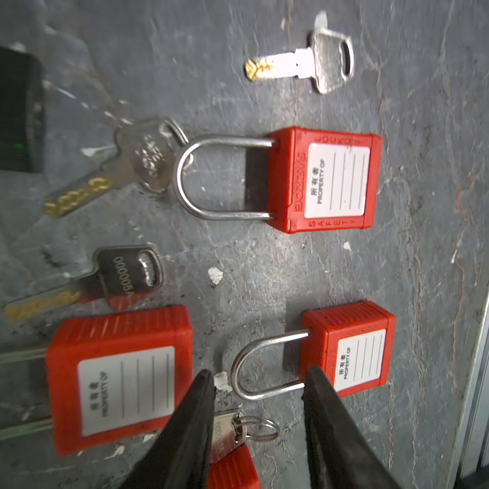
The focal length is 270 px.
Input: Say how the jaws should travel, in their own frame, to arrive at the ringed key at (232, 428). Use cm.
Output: 1.3 cm left, then 6.0 cm down, then 2.2 cm forward
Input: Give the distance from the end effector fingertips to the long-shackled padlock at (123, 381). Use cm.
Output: 4.7 cm
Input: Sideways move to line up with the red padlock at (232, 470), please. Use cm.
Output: 1.2 cm left
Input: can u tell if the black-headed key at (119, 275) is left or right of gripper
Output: Left
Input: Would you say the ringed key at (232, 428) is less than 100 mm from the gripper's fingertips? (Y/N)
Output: Y
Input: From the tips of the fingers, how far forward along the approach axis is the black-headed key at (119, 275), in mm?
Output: 26 mm
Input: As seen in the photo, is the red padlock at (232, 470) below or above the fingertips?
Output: Below
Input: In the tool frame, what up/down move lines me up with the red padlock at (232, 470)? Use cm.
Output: 7.1 cm down
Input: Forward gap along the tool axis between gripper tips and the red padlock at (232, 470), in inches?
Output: 0.4 in
